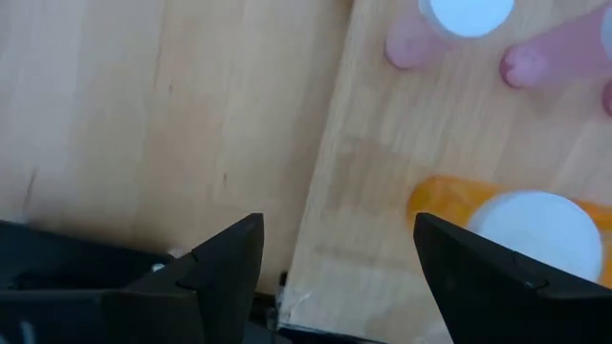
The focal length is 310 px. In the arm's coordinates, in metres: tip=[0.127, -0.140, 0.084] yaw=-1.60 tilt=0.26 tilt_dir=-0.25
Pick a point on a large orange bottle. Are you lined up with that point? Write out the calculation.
Large orange bottle: at (447, 196)
Spot straight below the gripper: (322, 201)
Offset right in the picture ≈ 0.065 m
Offset up in the picture ≈ 0.003 m
Picture right, in the arm's axes = (cos(yaw), sin(yaw)) = (cos(-1.60), sin(-1.60)) = (-0.029, -1.000)
Picture up, in the arm's axes = (-sin(yaw), cos(yaw)) = (1.000, -0.029)
Move = offset right · picture right + offset up · picture up = 0.065 · (-0.029, -1.000) + 0.003 · (1.000, -0.029) = (0.001, -0.065) m
Target = tip + move = (0.127, -0.140) + (0.001, -0.065) = (0.128, -0.205) m
Distance to move = √(0.001² + (-0.065)²) = 0.065 m
Lined up (within 0.02 m)? 0.065 ≥ 0.02, so no
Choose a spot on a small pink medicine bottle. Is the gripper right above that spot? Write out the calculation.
Small pink medicine bottle: at (436, 24)
Spot straight below the gripper: (322, 201)
Offset right in the picture ≈ 0.056 m
Offset up in the picture ≈ 0.090 m
Picture right, in the arm's axes = (cos(yaw), sin(yaw)) = (cos(-1.60), sin(-1.60)) = (-0.029, -1.000)
Picture up, in the arm's axes = (-sin(yaw), cos(yaw)) = (1.000, -0.029)
Move = offset right · picture right + offset up · picture up = 0.056 · (-0.029, -1.000) + 0.090 · (1.000, -0.029) = (0.088, -0.059) m
Target = tip + move = (0.127, -0.140) + (0.088, -0.059) = (0.215, -0.199) m
Distance to move = √(0.088² + (-0.059)²) = 0.106 m
Lined up (within 0.02 m)? 0.106 ≥ 0.02, so no
